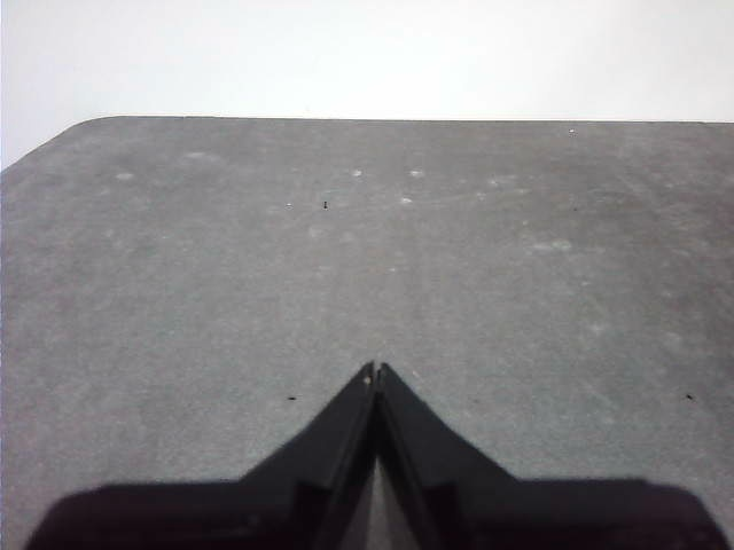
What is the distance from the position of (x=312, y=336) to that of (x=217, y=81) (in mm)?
484

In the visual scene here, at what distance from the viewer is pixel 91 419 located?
0.872 ft

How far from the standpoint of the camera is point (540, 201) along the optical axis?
49.7cm

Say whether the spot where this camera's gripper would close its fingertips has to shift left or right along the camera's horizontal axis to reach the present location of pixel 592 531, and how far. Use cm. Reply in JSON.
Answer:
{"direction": "right", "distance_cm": 2.2}

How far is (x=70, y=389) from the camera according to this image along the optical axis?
0.283 m

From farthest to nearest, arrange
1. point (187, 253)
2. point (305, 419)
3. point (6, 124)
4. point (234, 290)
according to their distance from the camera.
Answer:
point (6, 124), point (187, 253), point (234, 290), point (305, 419)

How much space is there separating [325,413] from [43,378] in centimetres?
25.9

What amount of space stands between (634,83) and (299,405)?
648 millimetres

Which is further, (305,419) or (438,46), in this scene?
(438,46)

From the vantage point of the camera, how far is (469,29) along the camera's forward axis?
64.8 cm

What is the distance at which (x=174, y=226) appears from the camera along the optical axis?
0.442m

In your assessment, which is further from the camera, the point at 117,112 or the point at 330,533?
the point at 117,112

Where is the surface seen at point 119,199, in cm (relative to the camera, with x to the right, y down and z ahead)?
(-23.5, -7.0, 48.1)

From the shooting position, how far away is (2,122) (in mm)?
694

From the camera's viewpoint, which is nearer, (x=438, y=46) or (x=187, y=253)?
(x=187, y=253)

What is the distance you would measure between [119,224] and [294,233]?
0.485 feet

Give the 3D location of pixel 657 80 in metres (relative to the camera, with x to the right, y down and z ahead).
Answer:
(0.370, -0.257, 0.688)

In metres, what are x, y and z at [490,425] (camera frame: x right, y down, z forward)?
(0.059, 0.077, 0.267)

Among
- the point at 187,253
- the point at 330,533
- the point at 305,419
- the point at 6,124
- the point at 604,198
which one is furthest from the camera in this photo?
the point at 6,124

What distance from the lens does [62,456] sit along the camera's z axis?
24.7 cm

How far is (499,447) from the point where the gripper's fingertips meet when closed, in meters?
0.149

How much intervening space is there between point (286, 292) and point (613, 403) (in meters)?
0.214

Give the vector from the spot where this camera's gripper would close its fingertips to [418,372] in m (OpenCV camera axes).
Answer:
(0.024, 0.029, 0.165)

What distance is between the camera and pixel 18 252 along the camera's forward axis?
15.77 inches

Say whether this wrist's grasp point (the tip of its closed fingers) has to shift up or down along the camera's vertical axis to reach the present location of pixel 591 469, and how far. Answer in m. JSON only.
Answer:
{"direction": "down", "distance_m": 0.064}

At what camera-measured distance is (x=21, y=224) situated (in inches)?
17.27

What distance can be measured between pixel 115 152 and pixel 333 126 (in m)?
0.260
